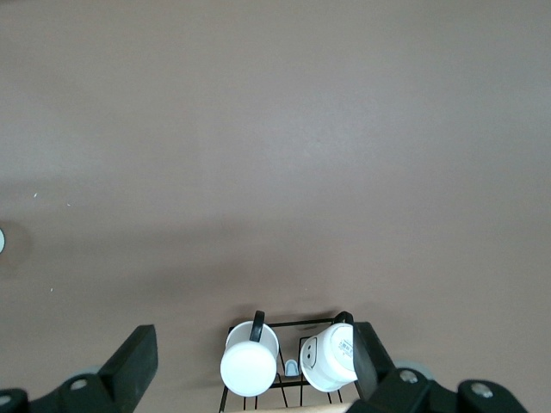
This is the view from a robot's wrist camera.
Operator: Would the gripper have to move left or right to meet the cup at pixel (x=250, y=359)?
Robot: Left, as far as I can tell.
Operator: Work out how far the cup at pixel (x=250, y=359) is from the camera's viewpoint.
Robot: It's about 20.0 inches away.
